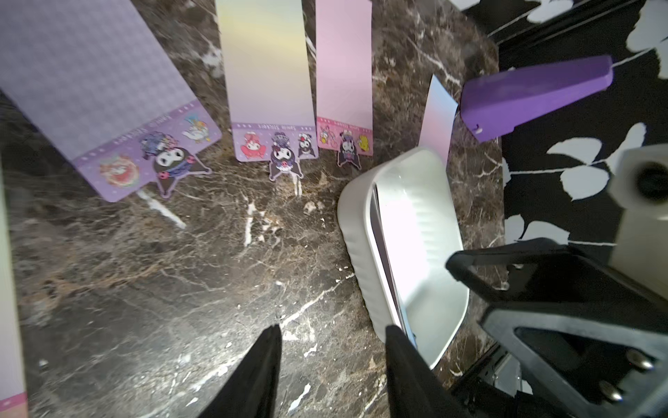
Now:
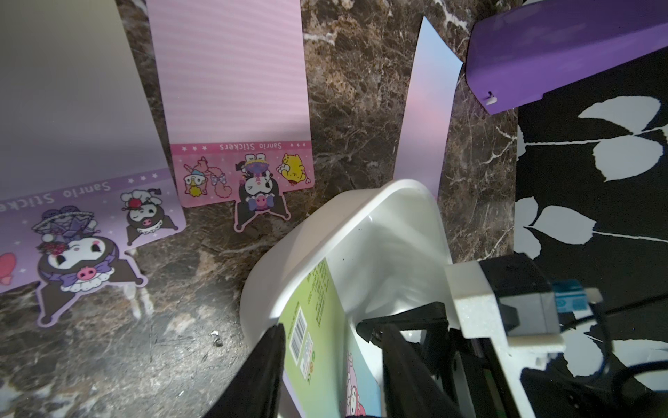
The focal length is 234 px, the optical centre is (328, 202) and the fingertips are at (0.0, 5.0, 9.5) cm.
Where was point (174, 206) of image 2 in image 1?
[315, 145]
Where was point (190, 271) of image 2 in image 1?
[317, 180]
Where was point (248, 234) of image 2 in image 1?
[341, 171]
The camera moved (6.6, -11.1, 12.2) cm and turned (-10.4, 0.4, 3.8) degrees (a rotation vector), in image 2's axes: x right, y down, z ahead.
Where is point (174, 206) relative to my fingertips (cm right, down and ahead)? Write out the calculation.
In image 1: (315, 145)
Lens distortion: small
Corrected for the turn = (315, 145) rotated by (10.4, -0.4, -3.8) degrees = (307, 99)
Parallax in x = 307 − 174 = 133 px
Pixels from centre = 307 − 328 = -21 px
Depth = (focal length × move right − pixels from centre × move ahead) / parallax = (234 × 6.6 − (-21) × 12.2) / 133 = (1544.4 − (-256.2)) / 133 = 1800.6 / 133 = 13.5 cm
Right of the camera = (x − centre x) × depth / focal length = (174 − 328) × 13.5 / 234 = -8.9 cm
Down from the camera = (y − centre y) × depth / focal length = (206 − 202) × 13.5 / 234 = 0.2 cm
Offset = (right, down, depth) − fingertips = (-8.9, 0.2, 13.5) − (0.0, 5.0, 9.5) = (-8.9, -4.8, 4.0) cm
Would the fingertips close on that exact spot? no
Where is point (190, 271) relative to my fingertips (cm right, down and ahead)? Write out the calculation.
In image 1: (317, 180)
Lens distortion: small
Corrected for the turn = (317, 180) rotated by (10.4, -0.4, -3.8) degrees = (312, 137)
Parallax in y = 137 − 271 = -134 px
Pixels from centre = 137 − 202 = -65 px
Depth = (focal length × move down − pixels from centre × move ahead) / parallax = (234 × (-11.1) − (-65) × 12.2) / (-134) = (-2597.4 − (-793)) / (-134) = -1804.4 / (-134) = 13.5 cm
Right of the camera ≈ -7.9 cm
Down from the camera ≈ 3.7 cm
Offset = (right, down, depth) − fingertips = (-7.9, 3.7, 13.5) − (0.0, 5.0, 9.5) = (-7.9, -1.3, 4.0) cm
Would the fingertips close on that exact spot? no
